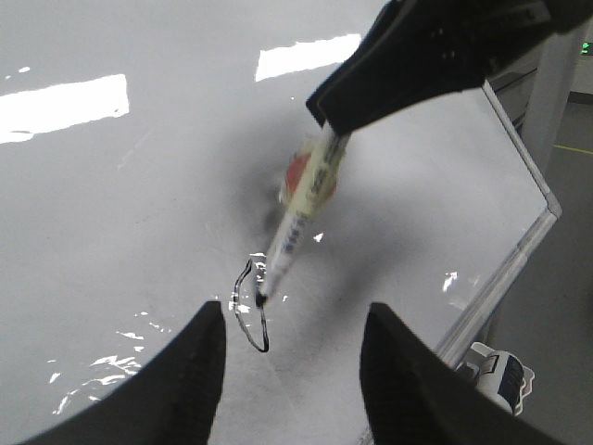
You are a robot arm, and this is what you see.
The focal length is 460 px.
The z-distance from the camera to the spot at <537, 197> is 56.0 centimetres.
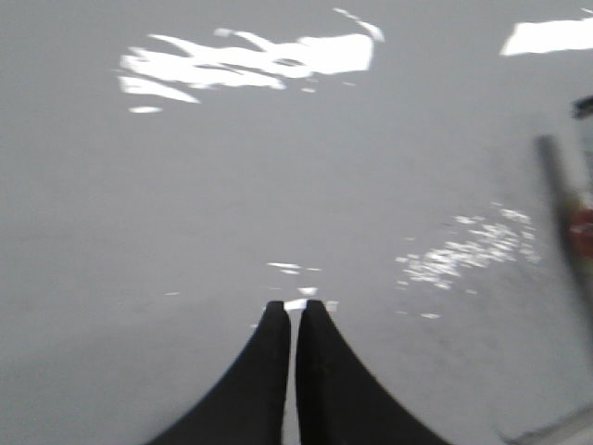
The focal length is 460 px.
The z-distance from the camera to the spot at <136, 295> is 15.8 centimetres.
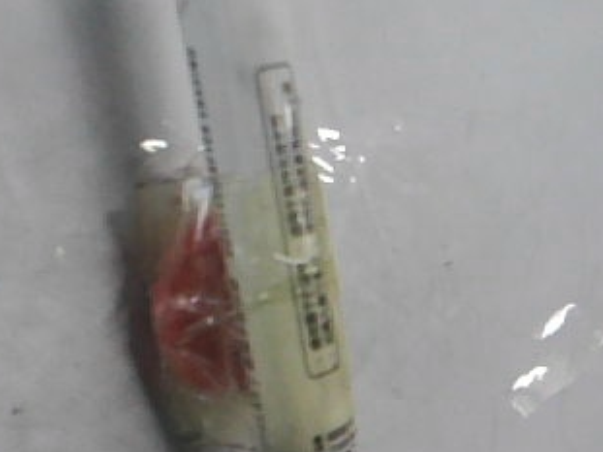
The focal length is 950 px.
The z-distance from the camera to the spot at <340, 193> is 18.1 centimetres.
